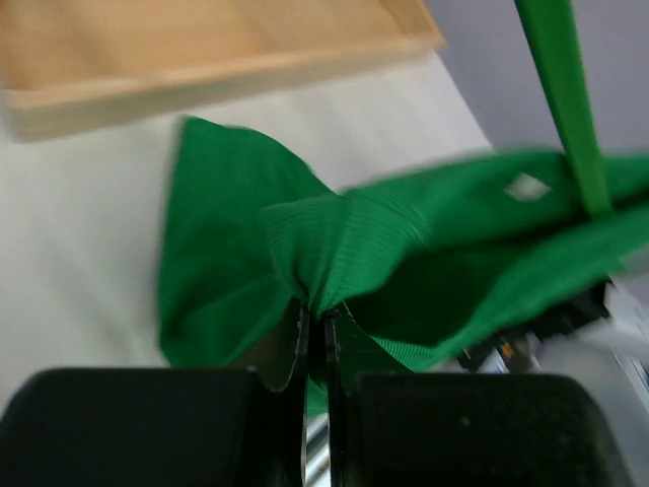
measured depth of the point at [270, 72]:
43.2 centimeters
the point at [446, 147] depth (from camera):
60.8 centimeters
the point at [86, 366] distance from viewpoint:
29.7 centimeters
